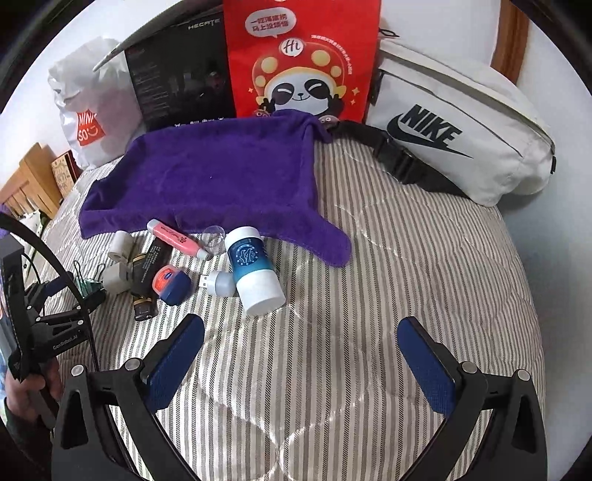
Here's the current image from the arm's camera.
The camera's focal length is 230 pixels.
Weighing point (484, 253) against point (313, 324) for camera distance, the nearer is point (313, 324).
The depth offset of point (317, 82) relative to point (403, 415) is 14.4 cm.
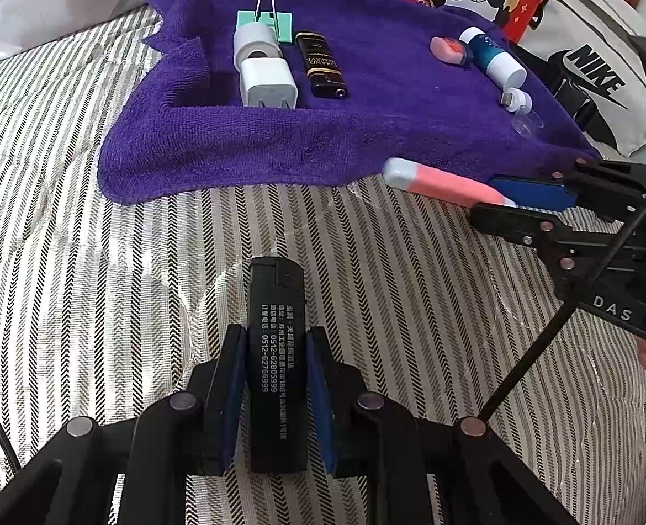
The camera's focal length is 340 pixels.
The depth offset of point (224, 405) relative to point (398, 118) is -7.1 cm.
